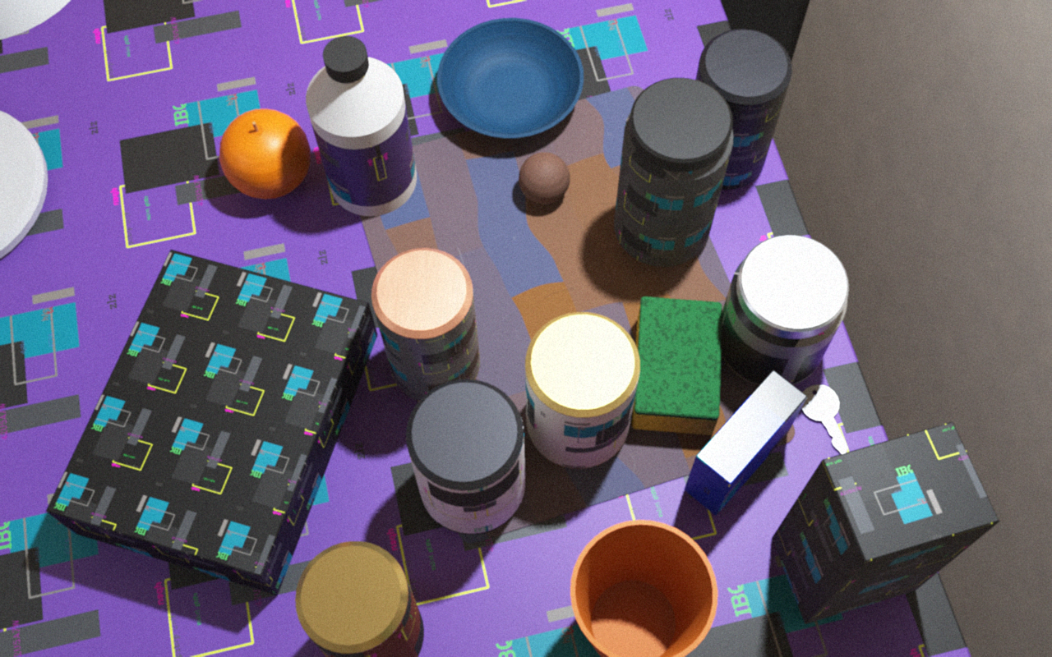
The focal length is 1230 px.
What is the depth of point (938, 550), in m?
0.715
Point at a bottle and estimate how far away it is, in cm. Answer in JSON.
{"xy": [362, 130], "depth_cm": 86.2}
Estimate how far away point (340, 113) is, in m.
0.856
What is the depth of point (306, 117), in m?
1.005
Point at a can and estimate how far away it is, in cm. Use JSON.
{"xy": [580, 388], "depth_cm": 78.3}
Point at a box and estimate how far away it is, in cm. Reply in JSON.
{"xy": [744, 443], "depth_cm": 80.6}
